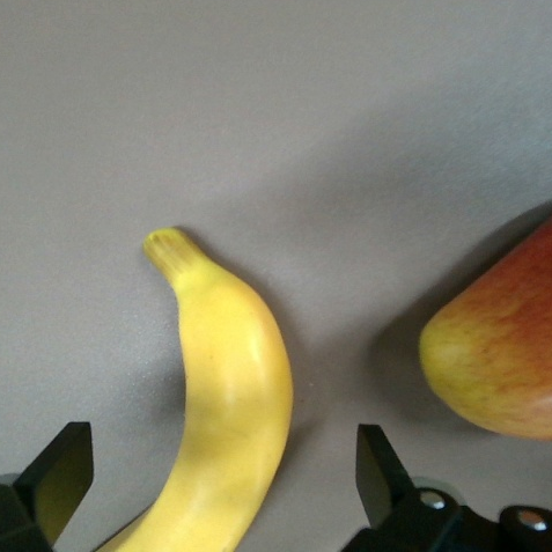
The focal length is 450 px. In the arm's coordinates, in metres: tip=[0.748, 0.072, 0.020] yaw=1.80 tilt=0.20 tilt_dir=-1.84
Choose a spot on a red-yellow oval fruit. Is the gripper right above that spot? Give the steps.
Red-yellow oval fruit: pixel (520, 354)
Spot straight below the gripper: (224, 448)
Gap right in the image ≈ 0.091 m
Gap up in the image ≈ 0.039 m
Image right, in the arm's axes = (cos(yaw), sin(yaw)) = (cos(1.80), sin(1.80)) = (-0.227, 0.974)
Image up, in the arm's axes = (-sin(yaw), cos(yaw)) = (-0.974, -0.227)
Move = gap right × image right + gap up × image up = 0.091 × (-0.227, 0.974) + 0.039 × (-0.974, -0.227) = (-0.059, 0.080) m
Target = tip + move = (0.748, 0.072) + (-0.059, 0.080) = (0.689, 0.152) m
Distance to move = √((-0.059)² + 0.080²) = 0.099 m
Lined up (within 0.02 m)? 0.099 ≥ 0.02, so no
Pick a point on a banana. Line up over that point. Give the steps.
Banana: pixel (234, 355)
Spot straight below the gripper: (224, 448)
Gap right in the image ≈ 0.006 m
Gap up in the image ≈ 0.036 m
Image right, in the arm's axes = (cos(yaw), sin(yaw)) = (cos(1.80), sin(1.80)) = (-0.227, 0.974)
Image up, in the arm's axes = (-sin(yaw), cos(yaw)) = (-0.974, -0.227)
Move = gap right × image right + gap up × image up = 0.006 × (-0.227, 0.974) + 0.036 × (-0.974, -0.227) = (-0.036, -0.002) m
Target = tip + move = (0.748, 0.072) + (-0.036, -0.002) = (0.712, 0.070) m
Distance to move = √((-0.036)² + (-0.002)²) = 0.036 m
Lined up before moving (within 0.02 m)? 0.036 ≥ 0.02, so no
